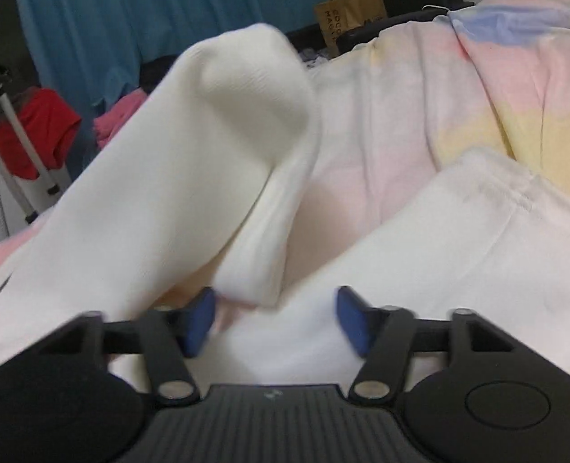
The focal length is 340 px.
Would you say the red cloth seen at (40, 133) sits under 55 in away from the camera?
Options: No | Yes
Yes
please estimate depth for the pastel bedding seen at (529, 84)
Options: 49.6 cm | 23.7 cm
23.7 cm
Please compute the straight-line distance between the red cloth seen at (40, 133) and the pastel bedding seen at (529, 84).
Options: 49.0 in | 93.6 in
49.0 in
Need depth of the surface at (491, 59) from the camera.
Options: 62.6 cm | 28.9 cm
28.9 cm
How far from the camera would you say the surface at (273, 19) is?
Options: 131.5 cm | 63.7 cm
131.5 cm
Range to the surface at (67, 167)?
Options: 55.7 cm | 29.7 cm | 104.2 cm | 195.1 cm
104.2 cm
